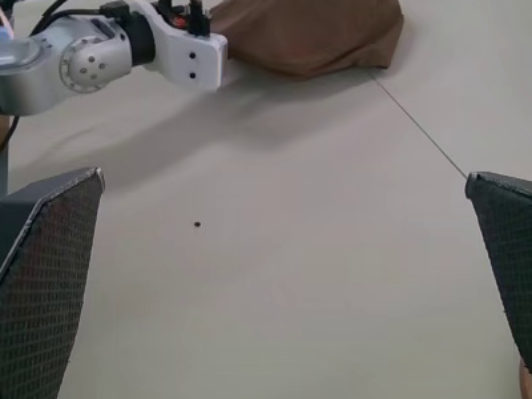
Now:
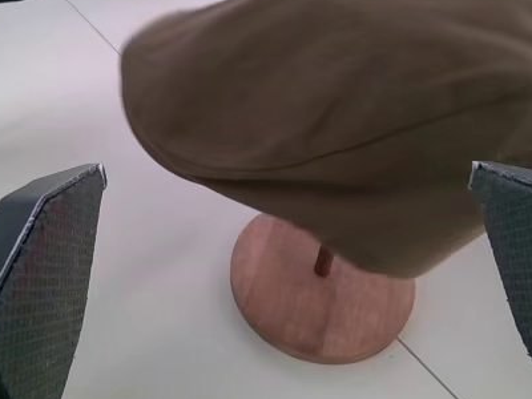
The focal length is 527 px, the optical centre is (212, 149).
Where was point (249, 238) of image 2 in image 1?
out of view
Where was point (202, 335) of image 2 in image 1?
out of view
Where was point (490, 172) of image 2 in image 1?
on the gripper
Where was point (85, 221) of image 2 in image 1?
on the gripper
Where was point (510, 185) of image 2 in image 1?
on the gripper
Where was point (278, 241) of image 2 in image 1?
out of view
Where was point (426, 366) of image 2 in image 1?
out of view
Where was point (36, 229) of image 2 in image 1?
on the gripper
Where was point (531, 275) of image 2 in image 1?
on the gripper
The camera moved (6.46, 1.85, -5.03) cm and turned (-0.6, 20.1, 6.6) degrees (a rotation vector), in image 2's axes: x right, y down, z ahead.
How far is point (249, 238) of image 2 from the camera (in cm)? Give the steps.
Match in image 1: out of view, so can't triangulate
Depth ≈ 42.8 cm
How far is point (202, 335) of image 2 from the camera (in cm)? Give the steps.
Match in image 1: out of view, so can't triangulate
Depth ≈ 37.8 cm
